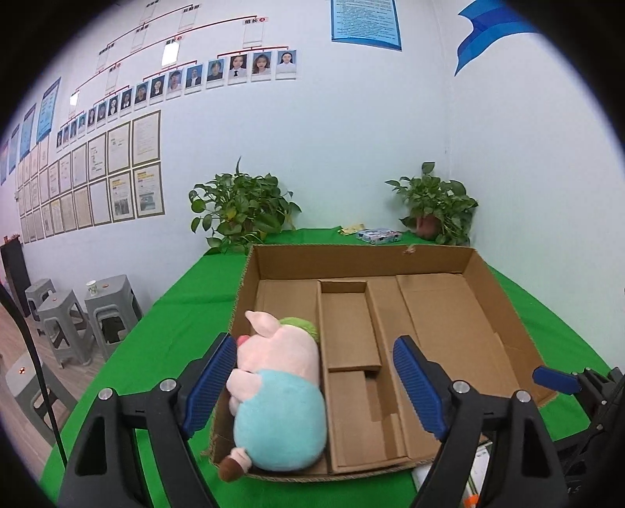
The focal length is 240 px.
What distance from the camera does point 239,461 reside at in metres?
0.15

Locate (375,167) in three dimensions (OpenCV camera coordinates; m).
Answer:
(0.339, -0.566, 1.232)

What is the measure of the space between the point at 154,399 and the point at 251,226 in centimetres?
99.2

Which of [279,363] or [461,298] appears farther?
[461,298]

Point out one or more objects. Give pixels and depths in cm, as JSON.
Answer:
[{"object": "open cardboard box", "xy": [504, 313], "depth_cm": 34.1}, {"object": "small packet", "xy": [377, 235], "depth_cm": 109.9}, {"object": "green table", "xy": [188, 309], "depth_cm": 55.8}, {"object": "plush pig", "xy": [275, 395], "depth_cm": 20.7}]

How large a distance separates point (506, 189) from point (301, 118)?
108.0 cm

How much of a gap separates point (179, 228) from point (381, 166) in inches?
51.84

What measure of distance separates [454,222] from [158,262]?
1866mm

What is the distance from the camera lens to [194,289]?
0.66 metres

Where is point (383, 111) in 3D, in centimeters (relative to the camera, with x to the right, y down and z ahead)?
(38.2, -87.6, 108.9)

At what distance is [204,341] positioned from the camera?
448mm

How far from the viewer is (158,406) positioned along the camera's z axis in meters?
0.06

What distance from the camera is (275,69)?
1003 mm

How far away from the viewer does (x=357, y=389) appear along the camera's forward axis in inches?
11.07

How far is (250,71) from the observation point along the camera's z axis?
1.00 meters

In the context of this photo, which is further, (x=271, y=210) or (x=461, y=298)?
(x=271, y=210)

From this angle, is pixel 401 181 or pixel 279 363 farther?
pixel 401 181

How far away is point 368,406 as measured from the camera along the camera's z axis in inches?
10.35
